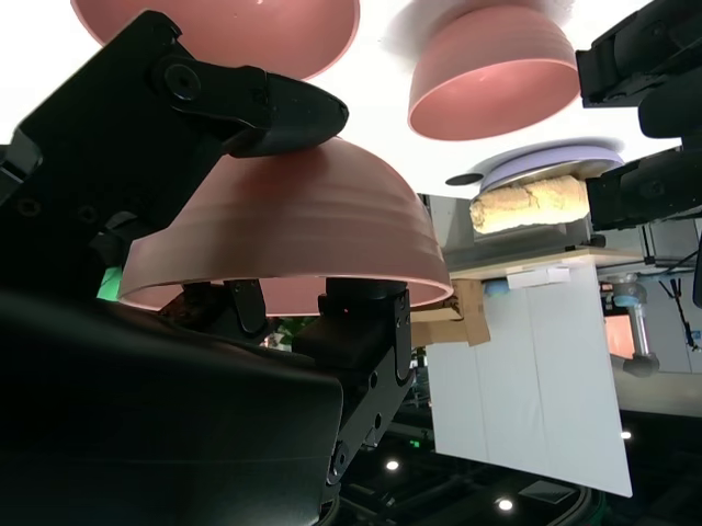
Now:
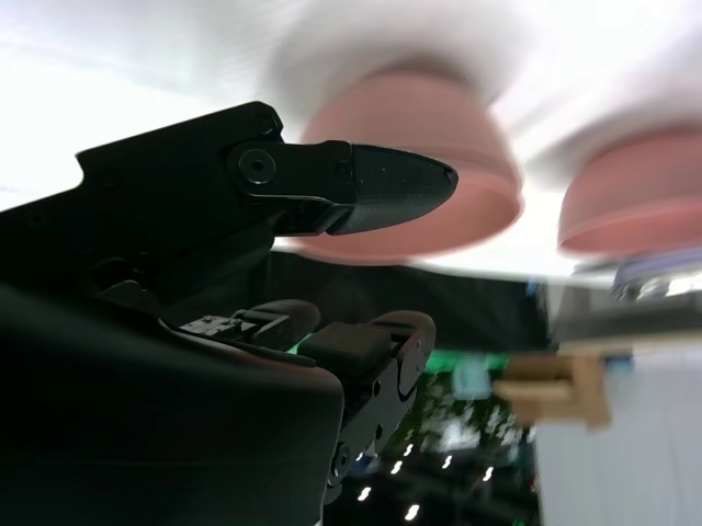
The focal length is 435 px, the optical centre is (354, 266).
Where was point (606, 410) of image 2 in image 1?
[485, 329]
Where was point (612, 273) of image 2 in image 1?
[478, 184]
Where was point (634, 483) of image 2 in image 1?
[507, 388]
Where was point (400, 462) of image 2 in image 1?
hidden
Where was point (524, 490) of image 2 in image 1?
[423, 406]
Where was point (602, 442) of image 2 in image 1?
[482, 356]
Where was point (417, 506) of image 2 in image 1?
hidden
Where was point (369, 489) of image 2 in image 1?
hidden
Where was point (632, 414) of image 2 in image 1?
[506, 330]
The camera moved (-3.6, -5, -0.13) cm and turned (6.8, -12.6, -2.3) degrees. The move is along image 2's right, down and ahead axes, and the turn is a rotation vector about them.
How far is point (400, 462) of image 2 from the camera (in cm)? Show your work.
In image 1: hidden, so can't triangulate
Depth ≈ 445.7 cm
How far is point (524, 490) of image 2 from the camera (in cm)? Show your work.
In image 1: (423, 406)
Lens distortion: small
Corrected for the turn = (423, 406) rotated by (-6.8, 12.6, 2.3) degrees = (525, 482)
Parallax in y = 482 - 490 = -8 px, too small to triangulate
Depth ≈ 404.1 cm
